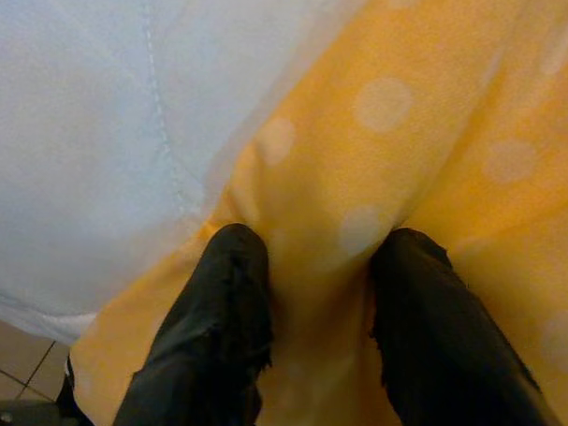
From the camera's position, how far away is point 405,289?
72mm

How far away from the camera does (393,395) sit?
3.00 inches

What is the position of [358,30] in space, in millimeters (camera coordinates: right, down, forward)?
(15, -38, 78)

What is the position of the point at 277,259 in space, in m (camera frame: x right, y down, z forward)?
(-0.001, 0.011, 0.088)

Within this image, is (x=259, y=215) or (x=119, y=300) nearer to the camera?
(x=259, y=215)

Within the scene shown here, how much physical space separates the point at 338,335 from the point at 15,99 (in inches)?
3.90

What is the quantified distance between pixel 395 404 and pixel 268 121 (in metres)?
0.07

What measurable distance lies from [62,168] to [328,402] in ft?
0.30

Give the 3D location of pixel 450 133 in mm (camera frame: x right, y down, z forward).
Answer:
(34, -16, 77)

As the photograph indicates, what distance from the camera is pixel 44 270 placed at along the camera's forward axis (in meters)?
0.12

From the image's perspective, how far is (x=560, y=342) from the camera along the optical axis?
82mm

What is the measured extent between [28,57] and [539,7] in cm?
11.4

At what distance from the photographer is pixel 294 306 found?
0.290 feet

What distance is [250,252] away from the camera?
82mm

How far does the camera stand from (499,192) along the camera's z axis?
0.283ft

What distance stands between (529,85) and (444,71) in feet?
0.07

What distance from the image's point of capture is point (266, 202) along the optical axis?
89mm

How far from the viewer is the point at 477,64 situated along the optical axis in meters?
0.07

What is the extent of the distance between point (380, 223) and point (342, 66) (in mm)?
34

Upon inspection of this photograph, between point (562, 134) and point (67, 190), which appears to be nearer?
point (562, 134)
